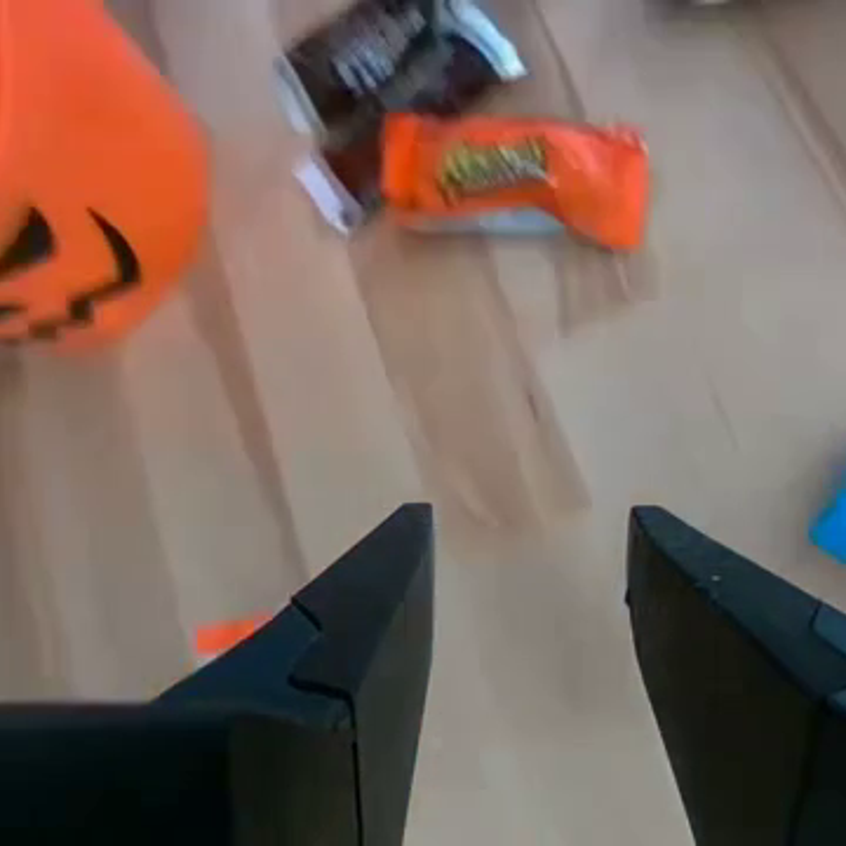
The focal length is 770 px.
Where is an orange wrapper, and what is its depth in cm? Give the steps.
Pixel: (487, 175)
Edges: (383, 165), (647, 190)
Size in pixels = sqrt((647 - 383)^2 + (190 - 165)^2) = 265 px
Physical size: about 7.9 cm
Distance = focal length * physical size / size in pixels = 770 * 7.9 / 265 = 23.0 cm
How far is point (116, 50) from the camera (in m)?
0.225
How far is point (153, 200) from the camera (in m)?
0.244
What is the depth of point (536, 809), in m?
0.197
